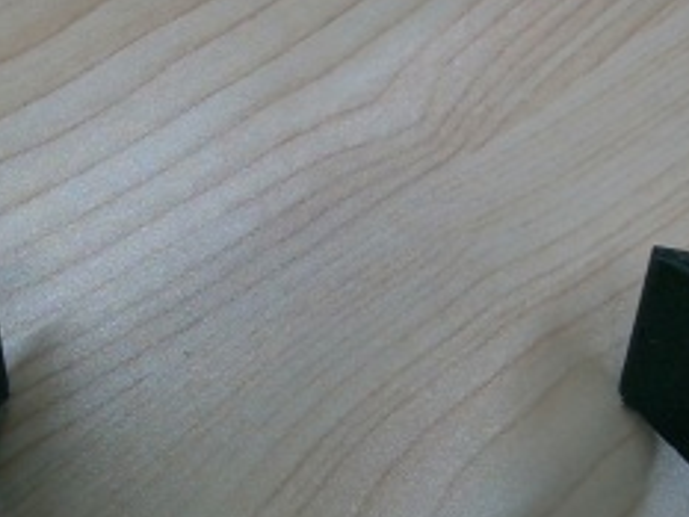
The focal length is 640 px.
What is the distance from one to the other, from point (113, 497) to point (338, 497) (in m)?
0.031

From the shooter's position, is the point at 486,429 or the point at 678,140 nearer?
the point at 486,429

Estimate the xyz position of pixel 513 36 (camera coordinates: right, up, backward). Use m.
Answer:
(0.032, 0.043, -0.129)

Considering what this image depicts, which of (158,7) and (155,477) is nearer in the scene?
(155,477)

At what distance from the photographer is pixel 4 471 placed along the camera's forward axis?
83 mm

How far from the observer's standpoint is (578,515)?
0.304ft

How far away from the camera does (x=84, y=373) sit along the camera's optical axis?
0.090m

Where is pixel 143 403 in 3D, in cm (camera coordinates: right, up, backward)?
(-2.9, -2.1, -9.0)

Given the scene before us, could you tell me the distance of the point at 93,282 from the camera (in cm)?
9.6

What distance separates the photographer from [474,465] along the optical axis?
0.093 m

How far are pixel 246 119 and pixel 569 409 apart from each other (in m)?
0.070

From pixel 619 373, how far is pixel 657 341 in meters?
0.021

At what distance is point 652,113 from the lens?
0.125 meters

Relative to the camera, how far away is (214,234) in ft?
0.336

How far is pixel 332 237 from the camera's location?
105 millimetres

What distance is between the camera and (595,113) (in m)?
0.124

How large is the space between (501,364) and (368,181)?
0.120ft

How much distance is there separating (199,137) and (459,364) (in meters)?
0.057

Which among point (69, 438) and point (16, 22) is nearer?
point (69, 438)

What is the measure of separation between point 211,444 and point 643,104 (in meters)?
0.098

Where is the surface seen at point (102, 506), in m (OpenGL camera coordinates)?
(-0.033, -0.034, -0.083)
